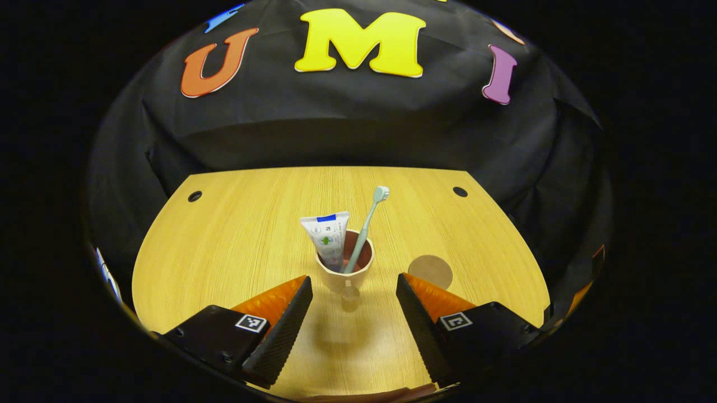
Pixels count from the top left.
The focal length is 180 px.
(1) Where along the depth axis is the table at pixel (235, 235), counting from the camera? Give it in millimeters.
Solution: 287 mm.
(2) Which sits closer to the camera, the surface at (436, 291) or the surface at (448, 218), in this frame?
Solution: The surface at (436, 291).
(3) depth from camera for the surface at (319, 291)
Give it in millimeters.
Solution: 229 mm.
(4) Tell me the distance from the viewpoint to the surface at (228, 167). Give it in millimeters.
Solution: 472 mm.
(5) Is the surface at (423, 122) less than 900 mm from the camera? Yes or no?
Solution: Yes.
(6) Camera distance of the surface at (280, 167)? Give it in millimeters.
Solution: 512 mm.
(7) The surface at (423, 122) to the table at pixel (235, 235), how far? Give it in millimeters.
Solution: 562 mm.
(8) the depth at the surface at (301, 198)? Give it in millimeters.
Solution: 397 mm.
